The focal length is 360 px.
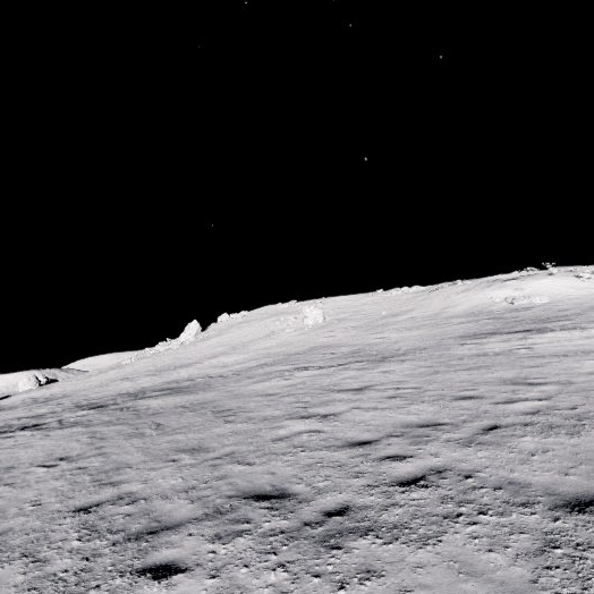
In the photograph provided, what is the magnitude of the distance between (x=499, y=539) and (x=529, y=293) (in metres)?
33.8

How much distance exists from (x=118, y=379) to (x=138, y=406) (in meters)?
24.6

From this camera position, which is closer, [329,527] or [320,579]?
[320,579]

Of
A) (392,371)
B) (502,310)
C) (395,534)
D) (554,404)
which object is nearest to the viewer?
(395,534)

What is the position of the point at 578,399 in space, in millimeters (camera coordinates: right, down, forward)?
(6593, 2406, 8490)

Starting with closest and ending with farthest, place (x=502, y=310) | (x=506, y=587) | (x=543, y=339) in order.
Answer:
(x=506, y=587), (x=543, y=339), (x=502, y=310)

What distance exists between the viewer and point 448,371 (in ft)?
46.0

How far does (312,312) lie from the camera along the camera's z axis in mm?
44951

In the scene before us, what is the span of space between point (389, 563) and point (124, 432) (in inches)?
452

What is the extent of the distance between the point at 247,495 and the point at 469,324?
78.1 feet

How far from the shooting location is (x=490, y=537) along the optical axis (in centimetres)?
415

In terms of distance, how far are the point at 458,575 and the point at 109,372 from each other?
52082 millimetres

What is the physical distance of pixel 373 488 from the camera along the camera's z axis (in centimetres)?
584

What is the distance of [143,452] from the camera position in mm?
10107

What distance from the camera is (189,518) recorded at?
587cm

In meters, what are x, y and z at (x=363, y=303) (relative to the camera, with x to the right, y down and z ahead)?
(9.35, 0.93, 50.76)

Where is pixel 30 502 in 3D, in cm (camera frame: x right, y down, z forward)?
(-542, 418, 778)

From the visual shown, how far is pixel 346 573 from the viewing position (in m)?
3.99

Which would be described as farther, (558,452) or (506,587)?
(558,452)

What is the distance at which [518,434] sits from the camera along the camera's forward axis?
7001mm

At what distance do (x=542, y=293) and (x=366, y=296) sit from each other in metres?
26.4

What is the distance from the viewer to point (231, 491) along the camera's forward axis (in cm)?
662

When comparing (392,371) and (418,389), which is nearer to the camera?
(418,389)
